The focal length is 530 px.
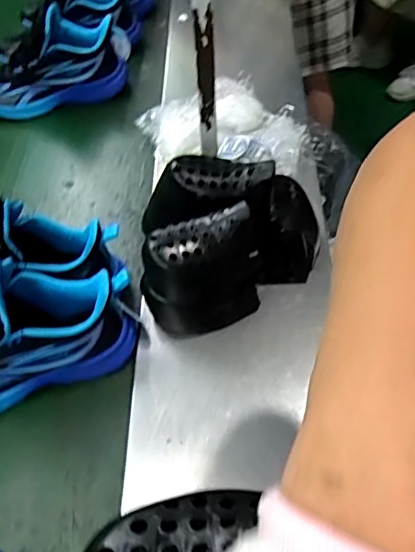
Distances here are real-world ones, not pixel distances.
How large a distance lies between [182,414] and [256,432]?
84 millimetres

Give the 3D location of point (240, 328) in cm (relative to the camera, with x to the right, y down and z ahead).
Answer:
(3.8, 6.3, 62.4)

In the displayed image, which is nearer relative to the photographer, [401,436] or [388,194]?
[401,436]

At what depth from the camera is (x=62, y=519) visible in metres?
0.528

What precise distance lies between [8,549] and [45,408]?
0.140m

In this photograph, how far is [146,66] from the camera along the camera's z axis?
97.2 centimetres

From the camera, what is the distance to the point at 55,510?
533 millimetres

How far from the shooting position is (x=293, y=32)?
1.337 metres

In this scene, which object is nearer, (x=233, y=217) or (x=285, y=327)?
(x=233, y=217)

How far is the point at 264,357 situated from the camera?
60.9cm

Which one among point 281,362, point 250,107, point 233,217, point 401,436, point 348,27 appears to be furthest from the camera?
point 348,27

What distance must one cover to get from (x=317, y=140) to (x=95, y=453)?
979 millimetres

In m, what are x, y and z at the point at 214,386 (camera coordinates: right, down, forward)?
(0.008, 0.124, 0.593)

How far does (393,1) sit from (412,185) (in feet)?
6.467

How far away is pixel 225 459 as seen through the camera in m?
0.528

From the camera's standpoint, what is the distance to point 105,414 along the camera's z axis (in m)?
0.586

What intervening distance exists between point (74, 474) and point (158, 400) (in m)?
0.114

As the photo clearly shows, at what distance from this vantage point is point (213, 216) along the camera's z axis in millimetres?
553

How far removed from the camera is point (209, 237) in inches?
21.40

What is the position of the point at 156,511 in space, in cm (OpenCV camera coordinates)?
(-2.9, 13.3, 29.9)

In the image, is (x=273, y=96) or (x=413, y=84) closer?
(x=273, y=96)

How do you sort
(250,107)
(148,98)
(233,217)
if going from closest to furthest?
(233,217) → (250,107) → (148,98)

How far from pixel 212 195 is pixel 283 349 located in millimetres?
195
